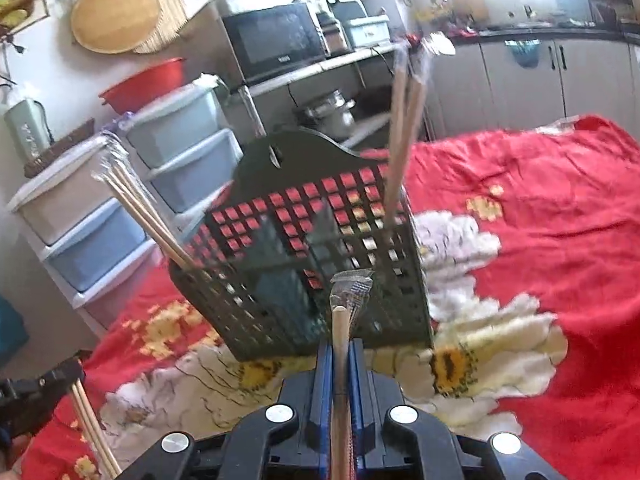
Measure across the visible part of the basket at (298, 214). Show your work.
Physical size ≈ 17.3 cm
Edges: (286, 131), (305, 354)
Size in the image = √((305 - 286)² + (354 - 131)²) = 224 px
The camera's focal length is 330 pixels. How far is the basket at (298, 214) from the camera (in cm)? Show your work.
Depth = focal length · physical size / size in the image = 330 · 17.3 / 224 = 25.5 cm
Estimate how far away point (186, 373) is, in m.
0.28
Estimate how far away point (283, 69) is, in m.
1.02
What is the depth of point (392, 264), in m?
0.20
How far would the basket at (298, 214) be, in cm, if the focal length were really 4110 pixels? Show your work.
Depth = focal length · physical size / size in the image = 4110 · 17.3 / 224 = 317.4 cm
